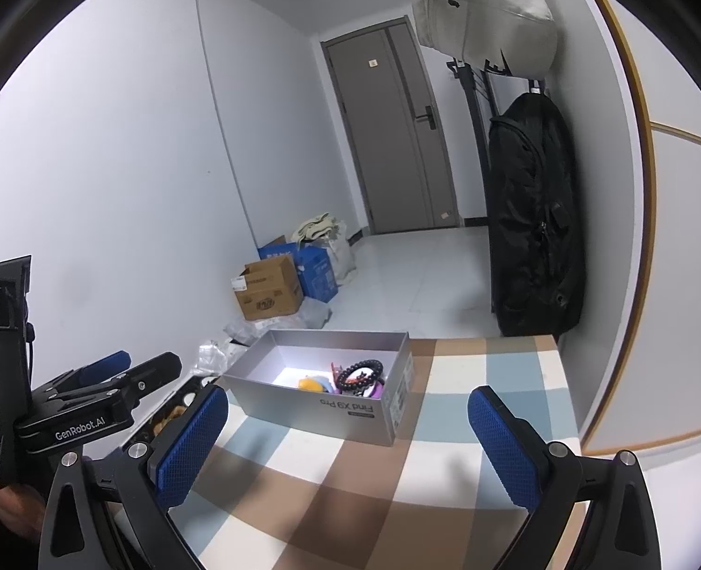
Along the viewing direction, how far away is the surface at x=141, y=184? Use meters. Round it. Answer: 0.86 m
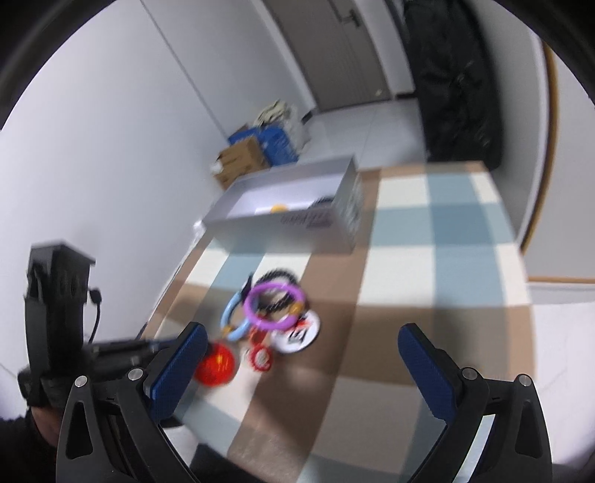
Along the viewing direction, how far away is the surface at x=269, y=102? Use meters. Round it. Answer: 1.60 m
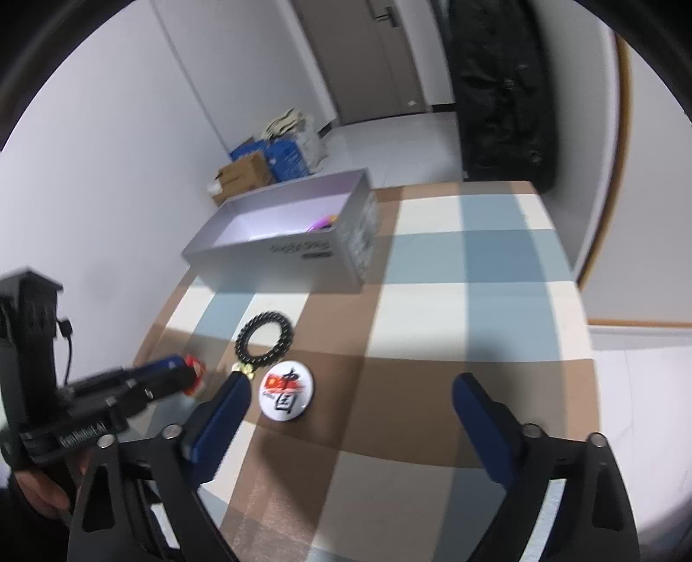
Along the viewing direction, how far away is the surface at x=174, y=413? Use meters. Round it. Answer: 0.18 m
